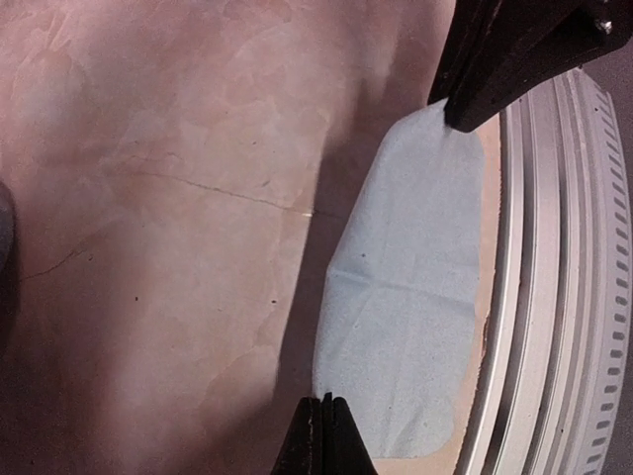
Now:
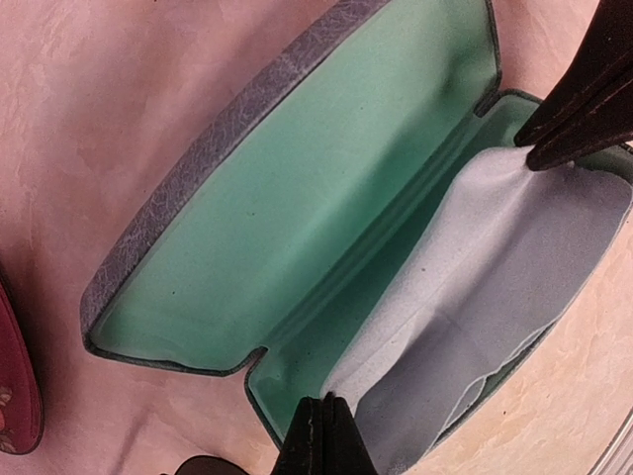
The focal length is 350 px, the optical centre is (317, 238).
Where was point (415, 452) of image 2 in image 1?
moved
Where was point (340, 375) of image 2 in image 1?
moved
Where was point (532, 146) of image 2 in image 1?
on the gripper
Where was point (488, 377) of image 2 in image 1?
moved
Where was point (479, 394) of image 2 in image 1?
moved
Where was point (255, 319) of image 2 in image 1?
out of view
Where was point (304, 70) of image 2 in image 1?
moved
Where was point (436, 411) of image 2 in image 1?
moved
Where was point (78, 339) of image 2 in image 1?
out of view
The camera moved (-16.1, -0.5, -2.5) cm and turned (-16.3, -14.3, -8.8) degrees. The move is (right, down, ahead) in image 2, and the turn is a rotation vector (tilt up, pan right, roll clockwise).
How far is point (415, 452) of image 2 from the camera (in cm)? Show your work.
Same point in image 1: it moved, so can't triangulate
Depth by eye ≈ 8.9 cm
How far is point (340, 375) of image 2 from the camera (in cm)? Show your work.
Same point in image 1: it moved, so can't triangulate
Depth by eye ≈ 10.2 cm
